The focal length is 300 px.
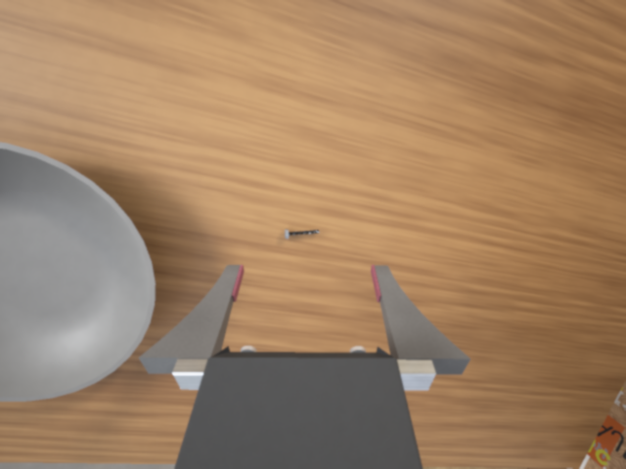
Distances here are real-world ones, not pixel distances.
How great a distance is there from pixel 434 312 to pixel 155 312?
8.69 inches

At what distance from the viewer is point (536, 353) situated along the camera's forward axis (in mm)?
287

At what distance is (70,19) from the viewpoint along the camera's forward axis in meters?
0.164

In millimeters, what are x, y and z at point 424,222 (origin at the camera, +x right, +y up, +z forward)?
(86, 9, 232)

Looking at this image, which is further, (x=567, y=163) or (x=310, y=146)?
(x=567, y=163)

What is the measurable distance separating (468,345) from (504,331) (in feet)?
0.120

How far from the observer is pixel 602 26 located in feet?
0.710

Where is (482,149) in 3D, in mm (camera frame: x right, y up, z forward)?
(127, 64, 225)

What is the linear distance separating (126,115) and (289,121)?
9.8 centimetres

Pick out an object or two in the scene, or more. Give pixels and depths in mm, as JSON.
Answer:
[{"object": "bolt", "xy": [299, 233], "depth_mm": 212}, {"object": "bowl", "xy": [65, 279], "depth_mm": 194}]

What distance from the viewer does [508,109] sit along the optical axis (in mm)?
220

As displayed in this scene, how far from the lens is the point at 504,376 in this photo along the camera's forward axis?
0.288 m

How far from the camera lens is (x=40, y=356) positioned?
0.639ft

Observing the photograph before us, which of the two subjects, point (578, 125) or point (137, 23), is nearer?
point (137, 23)

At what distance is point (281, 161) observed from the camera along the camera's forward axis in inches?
7.97

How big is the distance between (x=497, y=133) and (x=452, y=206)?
0.204 ft

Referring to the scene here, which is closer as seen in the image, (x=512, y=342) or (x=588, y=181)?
(x=588, y=181)

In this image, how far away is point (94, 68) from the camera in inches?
6.76
